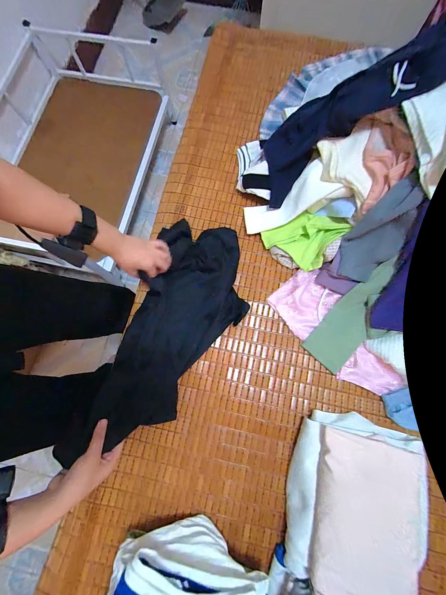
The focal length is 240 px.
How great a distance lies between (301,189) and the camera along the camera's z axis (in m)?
0.591

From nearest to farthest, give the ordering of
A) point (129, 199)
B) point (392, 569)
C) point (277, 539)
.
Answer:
point (392, 569)
point (277, 539)
point (129, 199)

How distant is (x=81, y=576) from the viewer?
471mm

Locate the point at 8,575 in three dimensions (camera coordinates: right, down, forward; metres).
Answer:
(-0.804, 1.043, 0.909)

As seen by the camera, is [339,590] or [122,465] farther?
[122,465]

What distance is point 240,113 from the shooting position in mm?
722

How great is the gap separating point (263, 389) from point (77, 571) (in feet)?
1.648

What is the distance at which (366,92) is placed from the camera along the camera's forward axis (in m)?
0.510

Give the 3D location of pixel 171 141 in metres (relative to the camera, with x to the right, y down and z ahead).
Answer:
(-0.273, -0.821, 1.278)

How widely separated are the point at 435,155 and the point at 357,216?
0.495ft

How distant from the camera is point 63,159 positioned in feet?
3.751

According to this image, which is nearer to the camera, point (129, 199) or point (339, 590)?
point (339, 590)

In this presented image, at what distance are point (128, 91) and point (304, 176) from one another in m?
1.054

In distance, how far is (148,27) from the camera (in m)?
1.339

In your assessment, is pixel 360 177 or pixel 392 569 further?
pixel 360 177

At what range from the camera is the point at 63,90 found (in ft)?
3.666

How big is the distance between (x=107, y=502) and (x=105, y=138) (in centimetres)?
141.3

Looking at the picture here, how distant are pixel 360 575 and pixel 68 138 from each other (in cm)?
170.7

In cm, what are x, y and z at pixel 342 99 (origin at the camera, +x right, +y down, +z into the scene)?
(27.0, -44.7, 54.7)

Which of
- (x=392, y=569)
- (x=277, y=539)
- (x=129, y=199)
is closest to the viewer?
(x=392, y=569)

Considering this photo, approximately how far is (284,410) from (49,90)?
161.1 cm

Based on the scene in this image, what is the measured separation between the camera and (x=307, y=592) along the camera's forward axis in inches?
16.15

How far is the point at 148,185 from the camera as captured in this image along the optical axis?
48.83 inches
